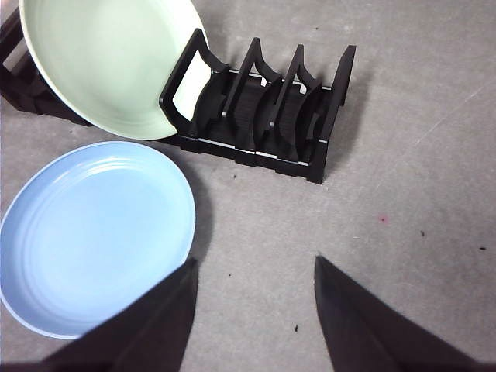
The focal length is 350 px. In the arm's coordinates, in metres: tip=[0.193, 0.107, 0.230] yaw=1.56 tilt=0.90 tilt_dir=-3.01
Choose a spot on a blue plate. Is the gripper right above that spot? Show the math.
Blue plate: at (94, 233)
Spot straight below the gripper: (293, 339)
Error right in the picture ≈ -0.198 m
Error up in the picture ≈ 0.099 m
Picture right, in the arm's axes = (cos(yaw), sin(yaw)) = (cos(1.56), sin(1.56)) = (0.011, 1.000)
Picture up, in the arm's axes = (-sin(yaw), cos(yaw)) = (-1.000, 0.011)
Move = error right × picture right + error up × picture up = -0.198 × (0.011, 1.000) + 0.099 × (-1.000, 0.011) = (-0.101, -0.197) m
Target = tip + move = (0.193, 0.107) + (-0.101, -0.197) = (0.092, -0.090) m
Length of the move = √((-0.101)² + (-0.197)²) = 0.221 m
Lined up (within 0.02 m)? 0.221 ≥ 0.02, so no
